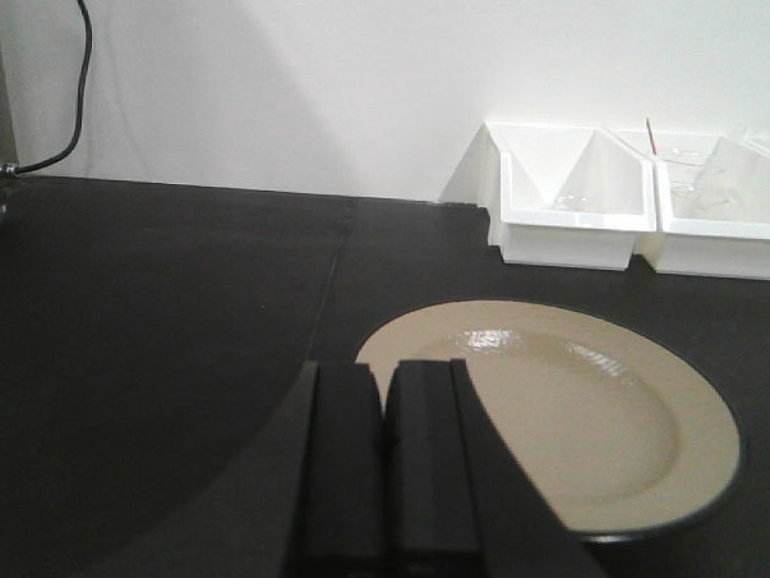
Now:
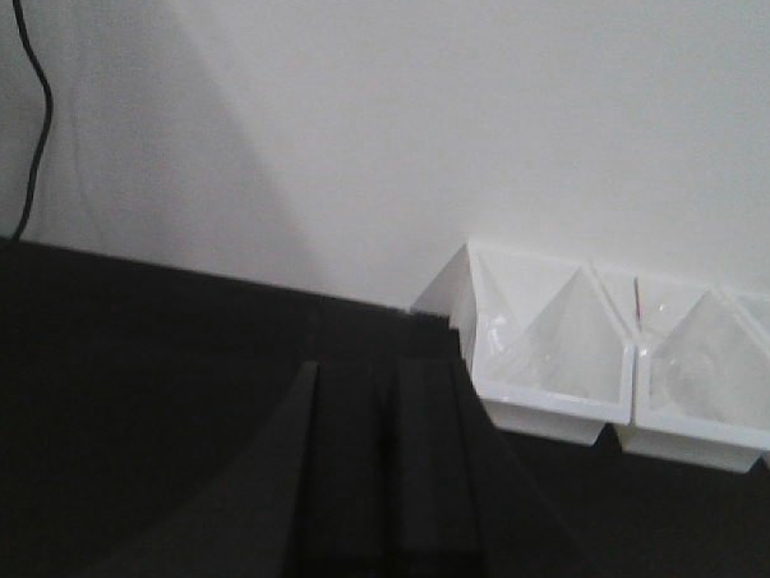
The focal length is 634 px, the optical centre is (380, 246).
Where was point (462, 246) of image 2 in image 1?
[481, 126]
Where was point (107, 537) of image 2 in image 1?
[185, 335]
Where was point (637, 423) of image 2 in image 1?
[664, 230]
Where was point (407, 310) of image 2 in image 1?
[436, 201]
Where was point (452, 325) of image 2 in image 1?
[480, 205]
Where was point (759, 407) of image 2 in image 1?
out of view
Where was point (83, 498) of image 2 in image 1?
[159, 315]
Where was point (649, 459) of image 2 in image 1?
[681, 274]
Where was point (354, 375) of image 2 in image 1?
on the gripper
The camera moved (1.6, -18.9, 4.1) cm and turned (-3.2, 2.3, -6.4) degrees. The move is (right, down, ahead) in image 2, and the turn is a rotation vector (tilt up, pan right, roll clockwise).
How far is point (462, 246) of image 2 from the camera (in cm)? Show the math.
Match in image 1: (481, 126)
Lens distortion: small
With the camera's turn undone = (481, 126) rotated by (3.2, -2.3, 6.4) degrees = (471, 101)
Disparity in y = 101 - 246 = -145 px
Pixels from centre = 101 - 246 = -145 px
Depth = (focal length · move down - pixels from centre · move ahead) / disparity = (634 · (-18.9) - (-145) · 4.1) / (-145) = (-11982.6 - (-594.5)) / (-145) = -11388.1 / (-145) = 78.5 cm
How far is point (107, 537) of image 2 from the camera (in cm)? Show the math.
Match in image 1: (185, 335)
Lens distortion: small
With the camera's turn undone = (185, 335) rotated by (3.2, -2.3, 6.4) degrees = (151, 276)
Disparity in y = 276 - 537 = -261 px
Pixels from centre = 276 - 246 = 30 px
Depth = (focal length · move down - pixels from centre · move ahead) / disparity = (634 · (-18.9) - 30 · 4.1) / (-261) = (-11982.6 - 123) / (-261) = -12105.6 / (-261) = 46.4 cm
